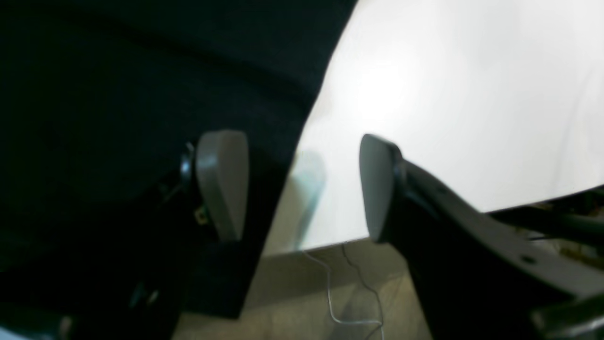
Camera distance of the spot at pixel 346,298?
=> 39.2in
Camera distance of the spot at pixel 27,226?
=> 3.7in
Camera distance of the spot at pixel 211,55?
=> 4.2in
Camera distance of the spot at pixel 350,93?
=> 5.2in
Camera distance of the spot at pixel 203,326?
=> 33.4in
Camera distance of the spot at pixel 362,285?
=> 39.8in
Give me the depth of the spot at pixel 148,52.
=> 4.0in
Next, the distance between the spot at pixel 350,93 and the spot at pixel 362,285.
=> 40.4in
